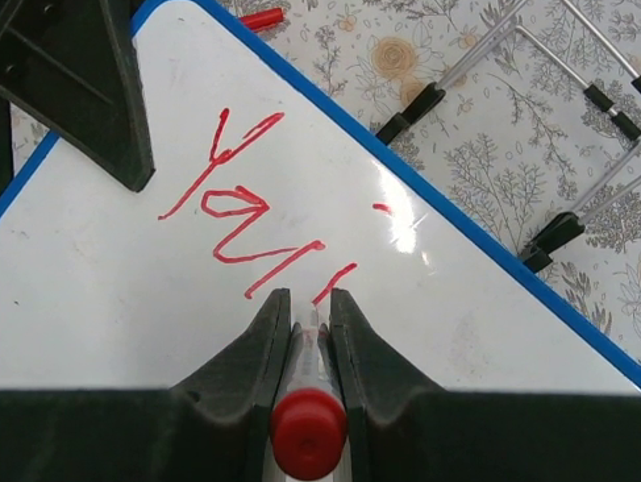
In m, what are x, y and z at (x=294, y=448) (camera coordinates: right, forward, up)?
(-0.004, 0.070, -0.028)

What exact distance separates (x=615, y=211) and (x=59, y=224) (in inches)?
16.43

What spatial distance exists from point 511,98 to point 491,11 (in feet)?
0.277

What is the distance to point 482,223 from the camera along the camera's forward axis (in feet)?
1.404

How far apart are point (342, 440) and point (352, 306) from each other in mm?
63

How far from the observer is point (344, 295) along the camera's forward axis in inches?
5.78

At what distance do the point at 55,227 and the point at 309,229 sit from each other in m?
0.113

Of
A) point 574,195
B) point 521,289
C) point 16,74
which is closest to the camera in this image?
point 521,289

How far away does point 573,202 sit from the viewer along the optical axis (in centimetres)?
43.3

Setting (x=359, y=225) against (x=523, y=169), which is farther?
(x=523, y=169)

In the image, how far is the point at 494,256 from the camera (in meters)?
0.187

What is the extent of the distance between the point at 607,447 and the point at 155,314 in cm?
20.1

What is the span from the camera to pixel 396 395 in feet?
0.260

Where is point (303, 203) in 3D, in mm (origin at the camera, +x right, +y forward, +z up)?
(-7, 200, 15)

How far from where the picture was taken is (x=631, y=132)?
0.437 meters

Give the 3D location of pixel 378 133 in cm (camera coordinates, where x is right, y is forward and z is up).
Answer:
(4.6, 41.3, 8.6)

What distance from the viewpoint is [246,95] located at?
8.04 inches

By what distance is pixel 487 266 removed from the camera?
0.187 meters

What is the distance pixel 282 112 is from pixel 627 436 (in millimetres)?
183

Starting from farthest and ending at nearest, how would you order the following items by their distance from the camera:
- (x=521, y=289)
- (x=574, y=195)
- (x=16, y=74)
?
(x=574, y=195) → (x=16, y=74) → (x=521, y=289)

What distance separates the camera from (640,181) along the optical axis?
0.393 meters

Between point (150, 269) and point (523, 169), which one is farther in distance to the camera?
point (523, 169)
